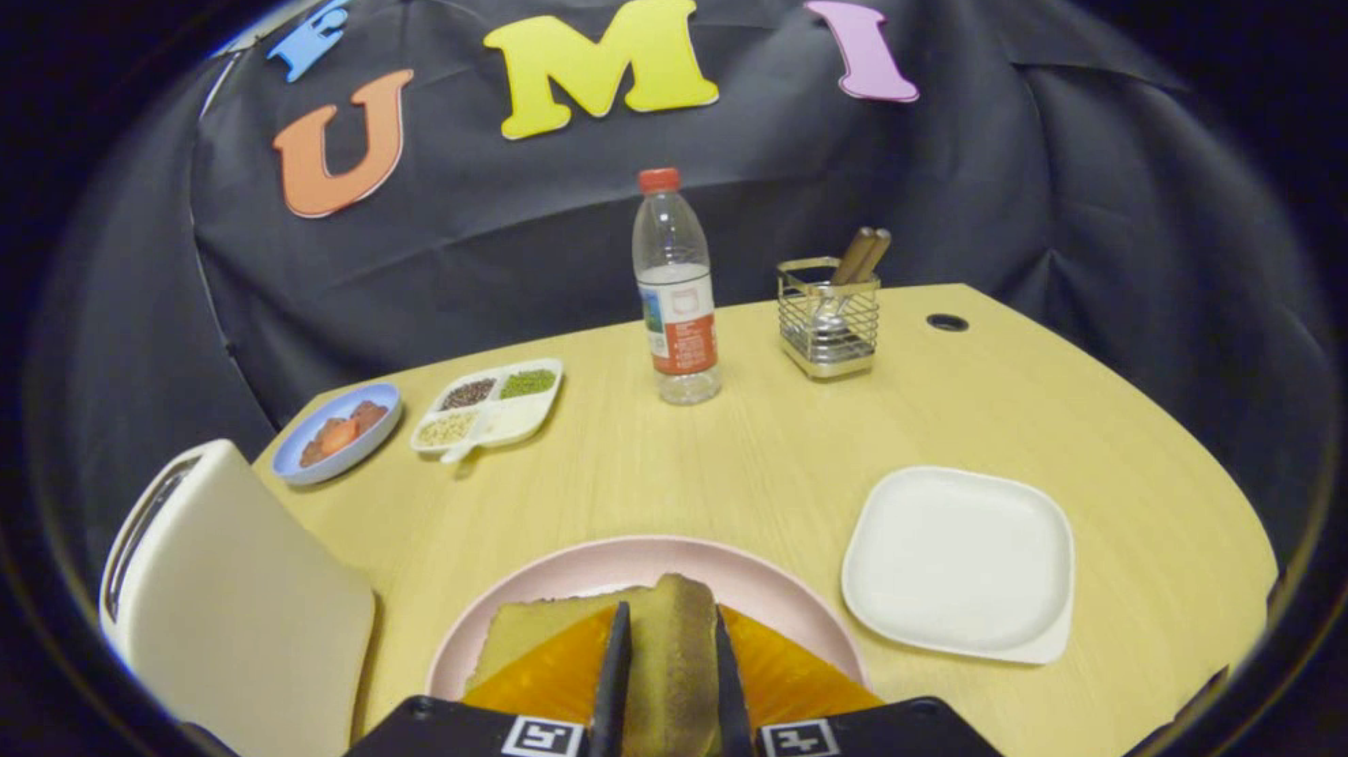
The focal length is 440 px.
(1) In this image, which is closer: the blue dish at pixel x=381, y=398 or the plastic bottle at pixel x=671, y=262?
Solution: The plastic bottle
(2) With the gripper opened to 2.4 centimeters, will the plastic bottle at pixel x=671, y=262 fit between the fingers?
Solution: No
(3) Quick one: depth of the pink plate at pixel x=594, y=568 (cm)?
Solution: About 23.3 centimeters
